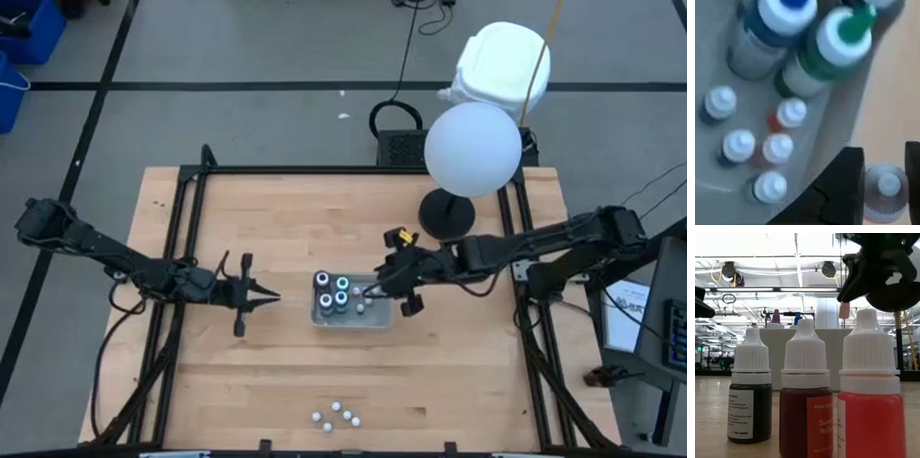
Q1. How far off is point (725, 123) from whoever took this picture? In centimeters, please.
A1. 24.5 centimetres

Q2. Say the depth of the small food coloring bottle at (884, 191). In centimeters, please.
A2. 9.5 centimetres

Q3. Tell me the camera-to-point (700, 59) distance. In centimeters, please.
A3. 24.8 centimetres

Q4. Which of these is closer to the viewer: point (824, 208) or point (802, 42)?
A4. Point (824, 208)

